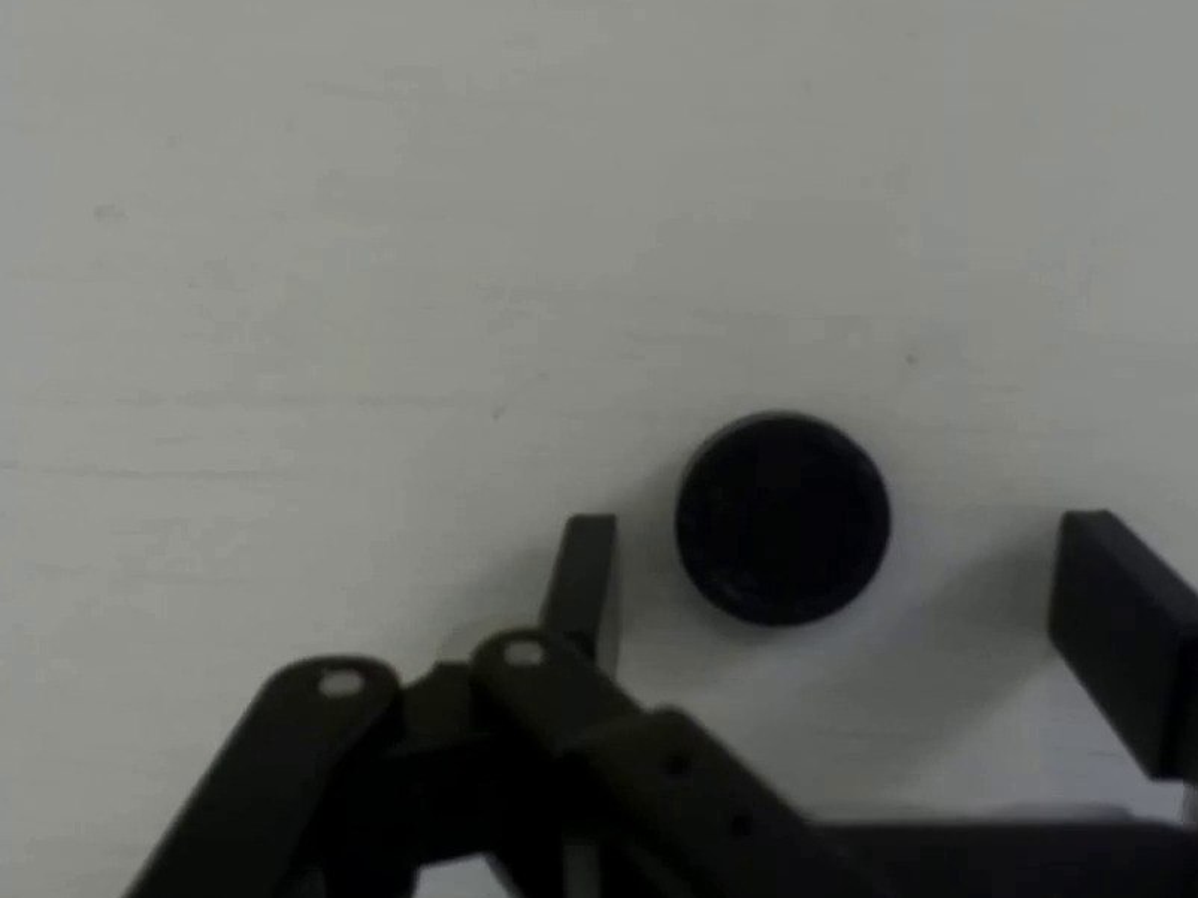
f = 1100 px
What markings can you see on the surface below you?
It has faint horizontal streaks and a few small dark specks.
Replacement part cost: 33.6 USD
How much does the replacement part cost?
The replacement part costs 33.6 USD.
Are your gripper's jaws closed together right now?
No, they're apart.
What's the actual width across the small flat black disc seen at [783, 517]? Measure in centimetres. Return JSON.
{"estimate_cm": 3.2}
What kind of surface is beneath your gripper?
A pale, whitish-grey flat surface
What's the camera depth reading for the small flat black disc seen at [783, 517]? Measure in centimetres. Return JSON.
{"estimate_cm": 16.2}
